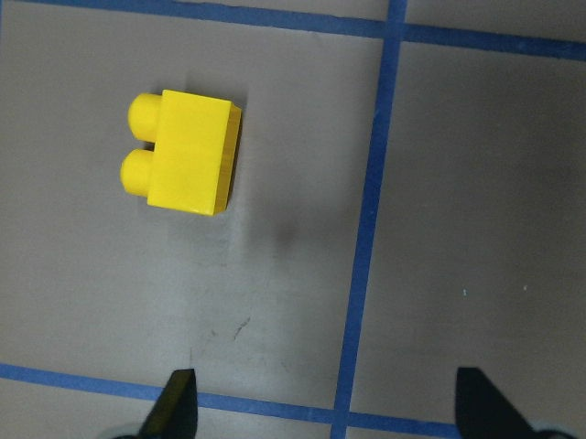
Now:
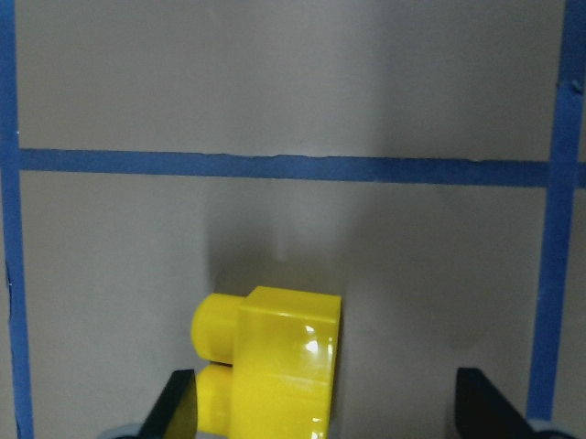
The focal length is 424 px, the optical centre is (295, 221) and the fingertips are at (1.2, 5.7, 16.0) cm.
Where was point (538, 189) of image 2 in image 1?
[378, 40]
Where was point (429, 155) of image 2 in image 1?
[309, 11]
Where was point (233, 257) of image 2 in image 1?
[163, 74]
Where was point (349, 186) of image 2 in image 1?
[252, 28]
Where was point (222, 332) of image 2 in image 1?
[149, 119]
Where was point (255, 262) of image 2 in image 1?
[181, 77]
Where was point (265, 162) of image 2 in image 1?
[194, 7]
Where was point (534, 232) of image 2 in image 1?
[374, 69]
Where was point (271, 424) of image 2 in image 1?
[178, 179]
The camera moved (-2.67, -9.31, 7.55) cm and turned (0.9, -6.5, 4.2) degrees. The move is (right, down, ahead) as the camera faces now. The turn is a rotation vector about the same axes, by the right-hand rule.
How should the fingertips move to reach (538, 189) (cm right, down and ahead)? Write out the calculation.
Same point in image 1: (378, 40)
Lens distortion: small
Corrected for the turn = (378, 40) rotated by (-0.9, 6.5, -4.2) degrees = (415, 36)
Shift in y = 36 - 189 = -153 px
Pixels from centre = 36 - 221 = -185 px
Depth = (focal length × move down - pixels from centre × move ahead) / shift = (424 × (-9.31) - (-185) × 7.55) / (-153) = (-3947.44 - (-1396.75)) / (-153) = -2550.69 / (-153) = 16.7 cm
Right of the camera = (x - centre x) × depth / focal length = (538 - 295) × 16.7 / 424 = 9.6 cm
Down from the camera = (y - centre y) × depth / focal length = (189 - 221) × 16.7 / 424 = -1.3 cm
From the fingertips = (right, down, depth) - fingertips = (9.6, -1.3, 16.7) - (1.2, 5.7, 16.0) = (8.4, -7.0, 0.7) cm
Is that point where the fingertips would close? no
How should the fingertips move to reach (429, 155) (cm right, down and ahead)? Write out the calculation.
Same point in image 1: (309, 11)
Lens distortion: small
Corrected for the turn = (309, 11) rotated by (-0.9, 6.5, -4.2) degrees = (342, 15)
Shift in y = 15 - 155 = -140 px
Pixels from centre = 15 - 221 = -206 px
Depth = (focal length × move down - pixels from centre × move ahead) / shift = (424 × (-9.31) - (-206) × 7.55) / (-140) = (-3947.44 - (-1555.3)) / (-140) = -2392.14 / (-140) = 17.1 cm
Right of the camera = (x - centre x) × depth / focal length = (429 - 295) × 17.1 / 424 = 5.4 cm
Down from the camera = (y - centre y) × depth / focal length = (155 - 221) × 17.1 / 424 = -2.7 cm
From the fingertips = (right, down, depth) - fingertips = (5.4, -2.7, 17.1) - (1.2, 5.7, 16.0) = (4.2, -8.4, 1.1) cm
Is that point where the fingertips would close? no
